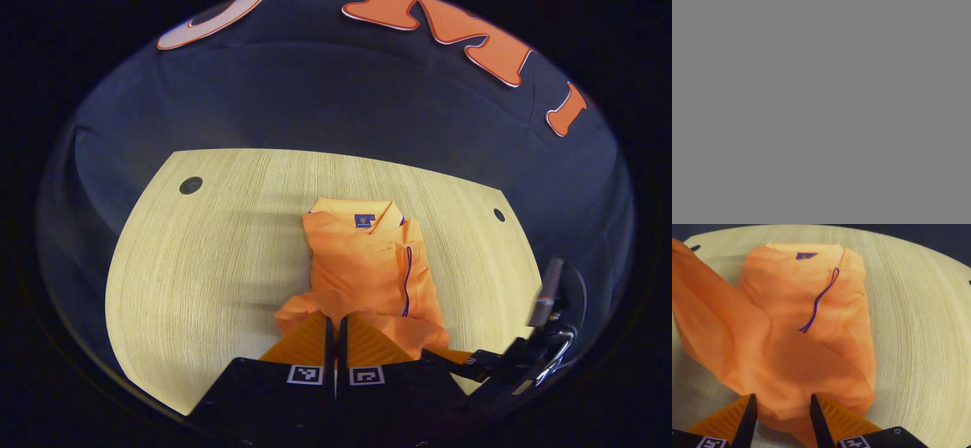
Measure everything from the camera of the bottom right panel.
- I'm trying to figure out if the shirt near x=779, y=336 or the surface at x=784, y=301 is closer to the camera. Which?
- The shirt near x=779, y=336
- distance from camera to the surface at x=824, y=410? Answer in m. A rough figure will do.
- 0.12 metres
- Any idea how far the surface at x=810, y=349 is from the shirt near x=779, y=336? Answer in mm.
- 36 millimetres
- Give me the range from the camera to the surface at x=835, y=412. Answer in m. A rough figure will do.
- 0.11 metres
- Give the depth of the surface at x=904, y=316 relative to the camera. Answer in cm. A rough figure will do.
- 24 centimetres
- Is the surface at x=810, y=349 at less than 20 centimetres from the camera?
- Yep
